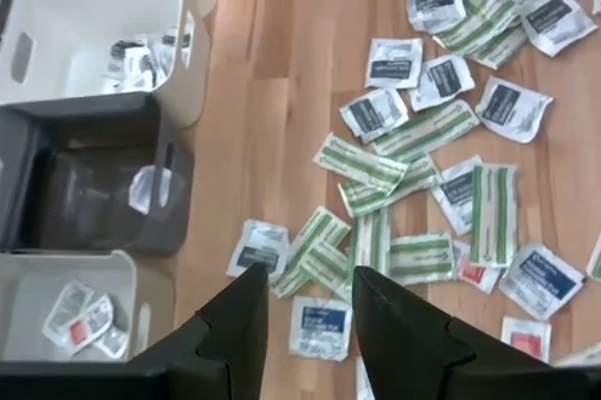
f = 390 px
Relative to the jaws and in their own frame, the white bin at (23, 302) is 10.7 inches left, 6.2 inches down and 9.7 inches forward.
